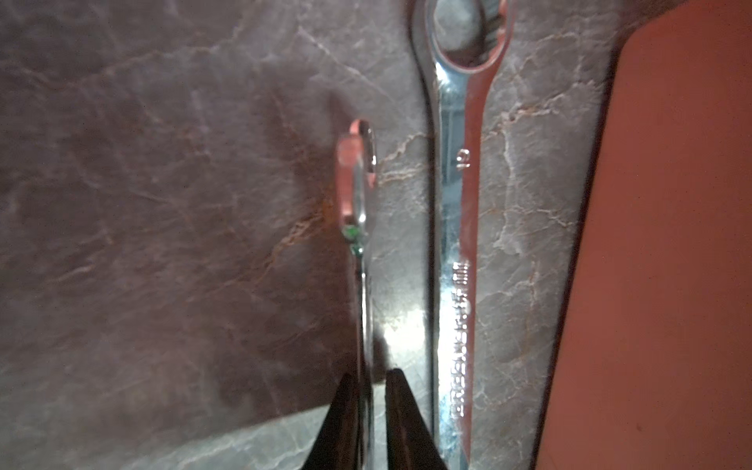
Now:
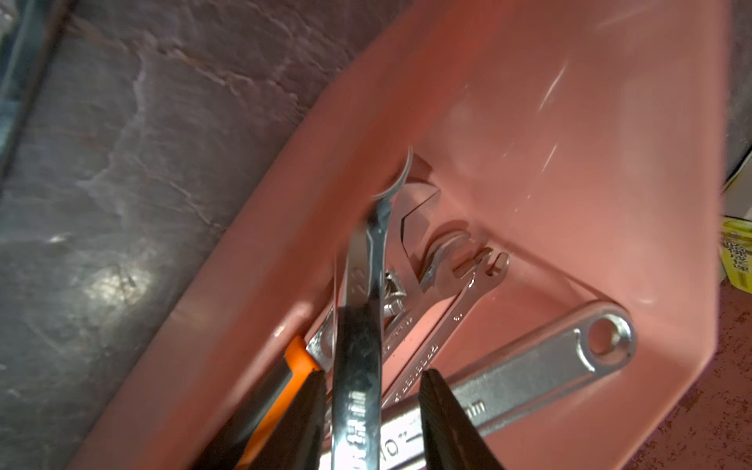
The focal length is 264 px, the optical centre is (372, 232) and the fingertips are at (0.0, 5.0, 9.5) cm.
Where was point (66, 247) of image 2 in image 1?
[498, 293]
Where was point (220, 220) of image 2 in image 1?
[571, 218]
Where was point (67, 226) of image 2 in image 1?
[496, 278]
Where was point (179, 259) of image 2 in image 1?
[556, 264]
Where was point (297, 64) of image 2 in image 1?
[587, 54]
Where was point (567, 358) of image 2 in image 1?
out of view
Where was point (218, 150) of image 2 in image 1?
[557, 164]
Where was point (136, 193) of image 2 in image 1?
[522, 231]
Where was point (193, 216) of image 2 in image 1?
[555, 226]
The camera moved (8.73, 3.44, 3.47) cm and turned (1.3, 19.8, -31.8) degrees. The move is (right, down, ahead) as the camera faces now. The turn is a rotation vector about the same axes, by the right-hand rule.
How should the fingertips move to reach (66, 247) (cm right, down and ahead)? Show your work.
Same point in image 1: (498, 293)
Lens distortion: small
Without the rotation = (498, 293) rotated by (-1.3, -19.8, 31.8) degrees = (355, 324)
Parallax in x = 355 - 66 = 289 px
Pixels from centre = 355 - 372 = -17 px
Depth = (focal length * move right - pixels from centre * move ahead) / parallax = (264 * 8.73 - (-17) * 3.47) / 289 = (2304.72 - (-58.99)) / 289 = 2363.71 / 289 = 8.2 cm
Right of the camera = (x - centre x) * depth / focal length = (66 - 372) * 8.2 / 264 = -9.5 cm
Down from the camera = (y - centre y) * depth / focal length = (247 - 232) * 8.2 / 264 = 0.5 cm
From the fingertips = (right, down, depth) - fingertips = (-9.5, 0.5, 8.2) - (0.0, 5.0, 9.5) = (-9.5, -4.5, -1.3) cm
Would the fingertips close on that exact spot? no
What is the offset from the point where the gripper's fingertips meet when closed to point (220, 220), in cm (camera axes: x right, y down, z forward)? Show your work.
Same point in image 1: (571, 218)
Lens distortion: small
Without the rotation = (571, 218) rotated by (-1.3, -19.8, 31.8) degrees = (438, 293)
Parallax in x = 438 - 220 = 218 px
Pixels from centre = 438 - 372 = 66 px
Depth = (focal length * move right - pixels from centre * move ahead) / parallax = (264 * 8.73 - 66 * 3.47) / 218 = (2304.72 - 229.02) / 218 = 2075.7 / 218 = 9.5 cm
Right of the camera = (x - centre x) * depth / focal length = (220 - 372) * 9.5 / 264 = -5.5 cm
Down from the camera = (y - centre y) * depth / focal length = (220 - 232) * 9.5 / 264 = -0.4 cm
From the fingertips = (right, down, depth) - fingertips = (-5.5, -0.4, 9.5) - (0.0, 5.0, 9.5) = (-5.5, -5.4, 0.0) cm
Would the fingertips close on that exact spot? no
